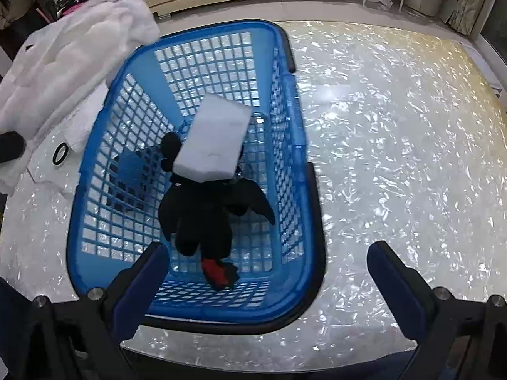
With a dark bar growing down from the image's top, would the black plush located at [206, 217] stay uncovered longer than the white block located at [214, 140]?
Answer: yes
Suppose the wrist-camera picture is spun 180 degrees. Of the white block located at [214, 140] or the black plush located at [206, 217], which ends up closer to the image's bottom?
Answer: the white block
